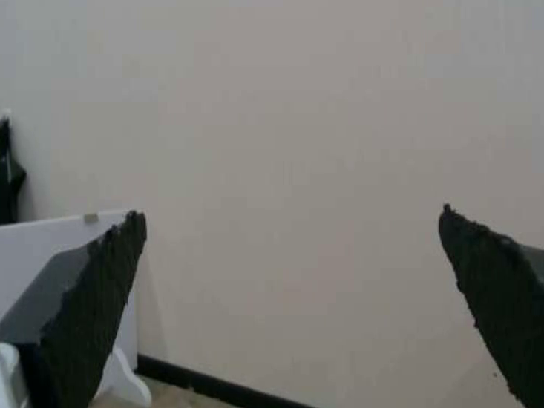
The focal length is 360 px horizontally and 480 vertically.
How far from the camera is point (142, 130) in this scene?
3.557 feet

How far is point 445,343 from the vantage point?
2.673ft

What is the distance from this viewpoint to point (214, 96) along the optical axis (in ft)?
3.218

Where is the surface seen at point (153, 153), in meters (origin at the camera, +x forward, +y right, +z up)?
(1.076, -0.352, 0.113)

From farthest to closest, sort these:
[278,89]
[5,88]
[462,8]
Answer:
[5,88], [278,89], [462,8]

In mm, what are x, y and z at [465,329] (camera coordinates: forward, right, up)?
(795, 428, -210)

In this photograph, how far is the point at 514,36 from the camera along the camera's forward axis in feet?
2.346

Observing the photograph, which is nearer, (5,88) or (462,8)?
(462,8)

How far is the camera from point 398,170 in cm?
81.8

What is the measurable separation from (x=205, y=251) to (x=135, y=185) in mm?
283

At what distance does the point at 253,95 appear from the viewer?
3.078 ft

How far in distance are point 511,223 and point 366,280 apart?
312 mm

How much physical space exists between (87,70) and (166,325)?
2.157 ft

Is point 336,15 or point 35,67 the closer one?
point 336,15

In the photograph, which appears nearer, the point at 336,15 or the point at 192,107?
the point at 336,15

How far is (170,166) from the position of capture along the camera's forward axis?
1057mm

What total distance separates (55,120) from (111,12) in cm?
36.2

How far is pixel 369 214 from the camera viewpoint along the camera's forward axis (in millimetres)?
853

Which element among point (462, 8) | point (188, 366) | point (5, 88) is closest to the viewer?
point (462, 8)

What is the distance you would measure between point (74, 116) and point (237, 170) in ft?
2.021

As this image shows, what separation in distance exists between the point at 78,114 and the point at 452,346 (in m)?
1.200

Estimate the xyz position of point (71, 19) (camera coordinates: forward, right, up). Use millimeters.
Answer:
(1156, -639, 440)

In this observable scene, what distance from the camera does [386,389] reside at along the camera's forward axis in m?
0.877
